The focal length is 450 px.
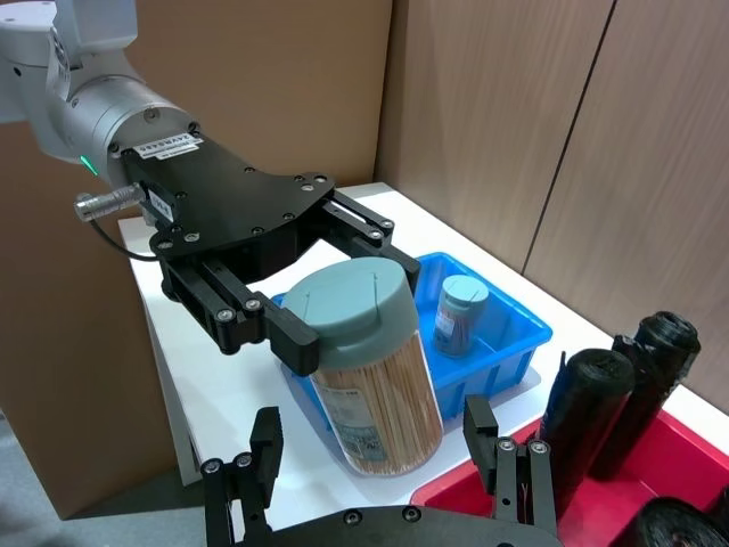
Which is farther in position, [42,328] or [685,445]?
[42,328]

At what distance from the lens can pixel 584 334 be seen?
0.574 metres

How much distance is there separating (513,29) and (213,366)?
56.3 cm

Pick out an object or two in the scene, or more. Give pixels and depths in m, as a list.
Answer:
- cotton swab jar (376,382): 0.162 m

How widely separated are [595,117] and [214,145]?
1.570ft

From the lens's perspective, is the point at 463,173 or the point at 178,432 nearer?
the point at 463,173

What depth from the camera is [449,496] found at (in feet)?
0.998

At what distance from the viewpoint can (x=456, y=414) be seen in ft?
1.417

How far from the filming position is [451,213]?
2.555 feet

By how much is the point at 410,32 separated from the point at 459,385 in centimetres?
61.2

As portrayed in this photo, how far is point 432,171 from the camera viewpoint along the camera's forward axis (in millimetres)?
794

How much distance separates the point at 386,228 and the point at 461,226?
0.589 meters

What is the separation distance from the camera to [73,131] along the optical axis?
23.9 centimetres

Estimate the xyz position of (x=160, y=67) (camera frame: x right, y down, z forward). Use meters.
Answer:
(-0.288, -0.294, 0.633)

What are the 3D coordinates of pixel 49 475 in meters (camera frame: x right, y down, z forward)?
(-0.606, 0.391, 0.862)

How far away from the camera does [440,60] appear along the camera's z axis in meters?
0.710

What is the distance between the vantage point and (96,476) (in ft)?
3.046

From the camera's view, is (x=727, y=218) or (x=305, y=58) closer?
(x=727, y=218)
